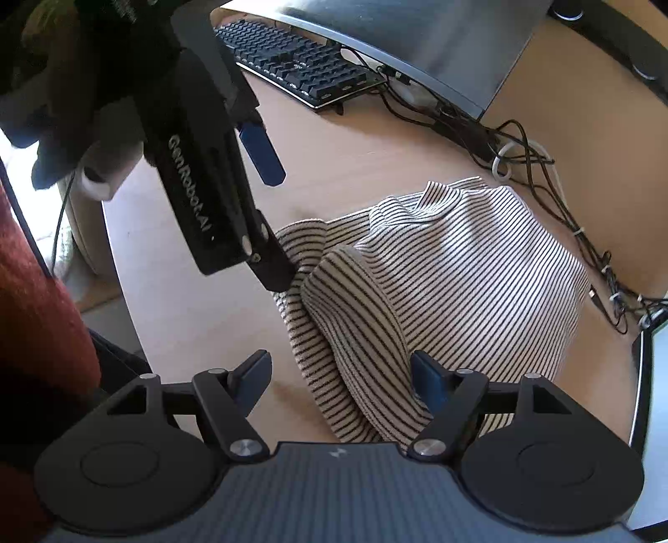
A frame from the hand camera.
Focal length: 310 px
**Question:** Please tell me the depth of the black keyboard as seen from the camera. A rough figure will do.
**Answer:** around 381 mm

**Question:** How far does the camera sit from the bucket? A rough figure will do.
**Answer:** No bucket in view, so I can't say.

